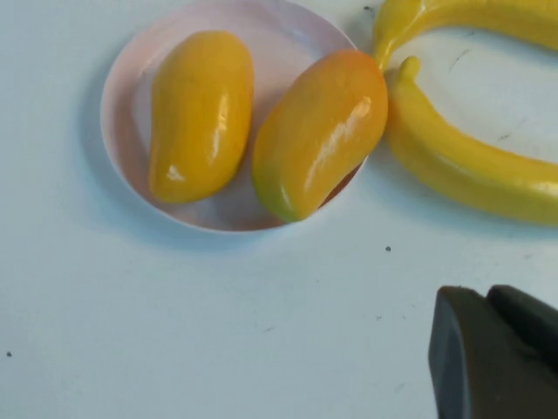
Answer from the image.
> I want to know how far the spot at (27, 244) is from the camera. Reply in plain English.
Roughly 0.348m.
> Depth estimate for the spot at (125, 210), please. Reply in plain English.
0.356m.
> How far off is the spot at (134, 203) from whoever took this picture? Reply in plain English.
Depth: 0.358m.
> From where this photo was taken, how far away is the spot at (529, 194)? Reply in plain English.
0.326m or so.
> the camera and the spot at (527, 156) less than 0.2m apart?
No.
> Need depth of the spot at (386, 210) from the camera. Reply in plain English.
The spot at (386, 210) sits about 0.356m away.
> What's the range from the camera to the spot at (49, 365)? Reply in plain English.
I'd say 0.323m.
